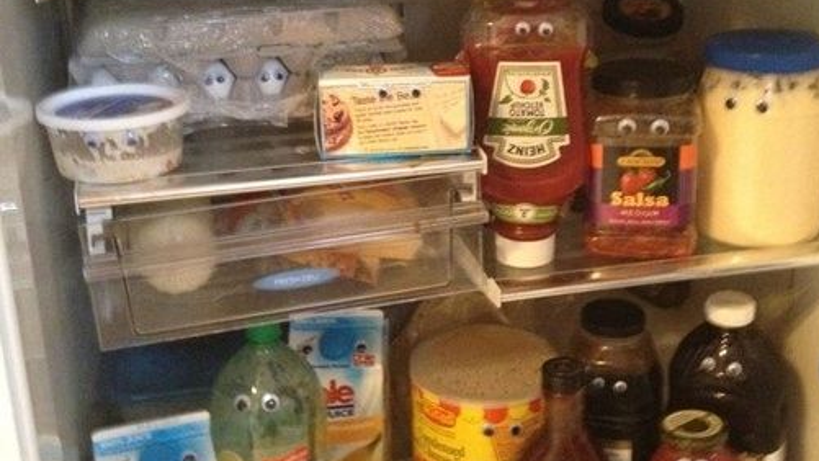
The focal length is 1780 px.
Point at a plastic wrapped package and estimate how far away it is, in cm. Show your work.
Position in the image: (232, 46)
Endpoints: (72, 56), (402, 43)
Span in the image = sqrt((402 - 72)^2 + (56 - 43)^2) = 330 px
True span ≈ 28.9 cm
Depth = focal length * true span / span in the image = 1780 * 28.9 / 330 = 155.9 cm
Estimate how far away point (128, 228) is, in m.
1.513
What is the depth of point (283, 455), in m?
1.628
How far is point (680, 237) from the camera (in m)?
1.631
